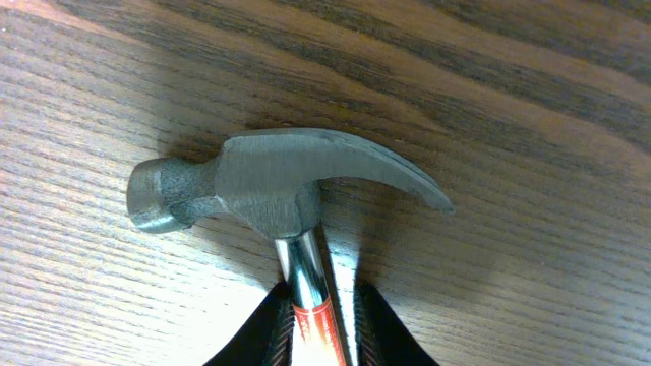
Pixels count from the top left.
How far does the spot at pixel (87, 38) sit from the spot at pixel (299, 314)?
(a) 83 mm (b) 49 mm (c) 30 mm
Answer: (a) 83 mm
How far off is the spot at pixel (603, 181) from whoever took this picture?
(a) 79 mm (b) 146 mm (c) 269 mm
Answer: (a) 79 mm
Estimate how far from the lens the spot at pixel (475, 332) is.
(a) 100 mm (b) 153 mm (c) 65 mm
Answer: (a) 100 mm
